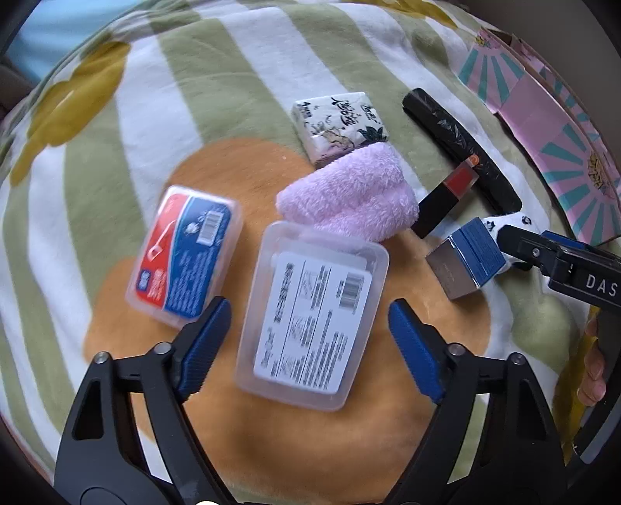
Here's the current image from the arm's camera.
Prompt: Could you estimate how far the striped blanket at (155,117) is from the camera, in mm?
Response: It's about 151 millimeters away.

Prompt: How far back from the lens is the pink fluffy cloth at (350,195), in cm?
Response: About 12.6 centimeters.

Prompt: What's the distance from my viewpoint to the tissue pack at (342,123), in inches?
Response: Approximately 5.9 inches.

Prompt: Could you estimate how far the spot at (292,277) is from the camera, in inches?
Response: Its depth is about 3.9 inches.

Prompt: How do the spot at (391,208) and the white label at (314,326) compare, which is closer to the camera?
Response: That would be the white label at (314,326).

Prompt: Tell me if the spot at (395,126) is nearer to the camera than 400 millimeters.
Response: Yep.

